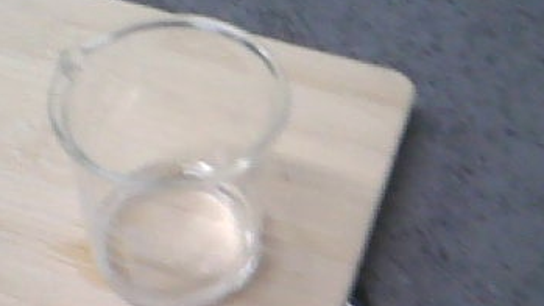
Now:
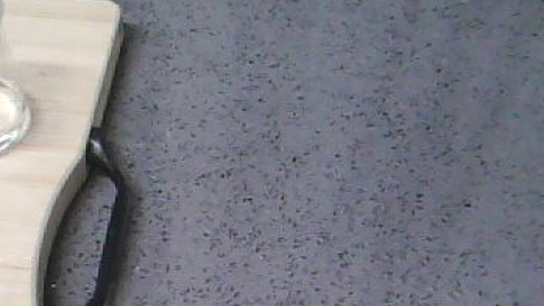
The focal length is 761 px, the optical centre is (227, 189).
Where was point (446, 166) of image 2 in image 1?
out of view
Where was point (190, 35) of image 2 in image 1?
[506, 140]
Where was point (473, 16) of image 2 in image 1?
out of view
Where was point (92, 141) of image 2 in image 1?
out of view
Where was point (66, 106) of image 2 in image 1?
[317, 243]
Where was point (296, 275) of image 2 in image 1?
out of view
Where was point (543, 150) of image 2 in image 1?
out of view
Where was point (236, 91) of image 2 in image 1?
out of view
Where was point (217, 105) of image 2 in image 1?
out of view
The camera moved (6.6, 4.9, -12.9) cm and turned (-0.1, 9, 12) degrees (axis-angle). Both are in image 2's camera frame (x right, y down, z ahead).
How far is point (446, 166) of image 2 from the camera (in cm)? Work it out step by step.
In image 1: out of view, so can't triangulate
Depth ≈ 34.2 cm
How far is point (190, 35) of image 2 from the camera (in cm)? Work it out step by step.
In image 1: (506, 140)
Lens distortion: small
With the camera's turn undone = (506, 140) rotated by (0.1, -9, -12) degrees = (362, 98)
Shift in x = 362 − 190 = 172 px
Pixels from centre = 362 − 227 = 135 px
Depth = (focal length × move right − pixels from centre × move ahead) ÷ shift = (761 × 6.6 − 135 × (-12.9)) ÷ 172 = (5022.6 − (-1741.5)) ÷ 172 = 6764.1 ÷ 172 = 39.3 cm
